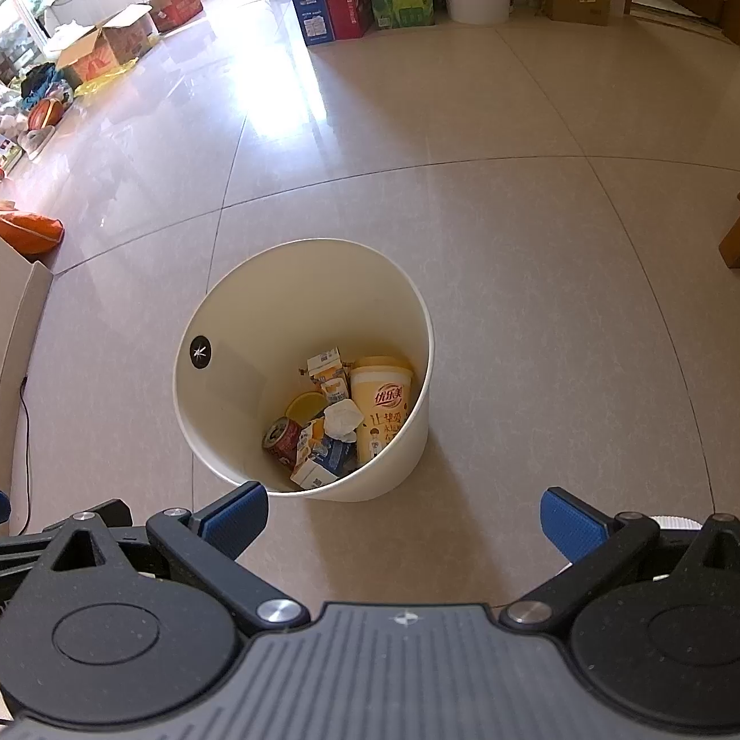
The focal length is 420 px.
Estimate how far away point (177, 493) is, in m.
0.590
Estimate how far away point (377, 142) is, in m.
0.809
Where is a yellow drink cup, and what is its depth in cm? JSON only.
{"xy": [384, 407], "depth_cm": 47.9}
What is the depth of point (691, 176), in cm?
71.2
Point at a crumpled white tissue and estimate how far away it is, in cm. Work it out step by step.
Position in the image: (343, 419)
Edge pixels: (337, 439), (348, 399)
Span in pixels = sqrt((348 - 337)**2 + (439 - 399)**2) = 41 px
Physical span ~ 4.9 cm
Depth = focal length * physical span / span in pixels = 420 * 4.9 / 41 = 50.2 cm
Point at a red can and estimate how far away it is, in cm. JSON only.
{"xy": [283, 438], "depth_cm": 46.7}
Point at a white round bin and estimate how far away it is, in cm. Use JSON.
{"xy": [238, 307], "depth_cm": 41.1}
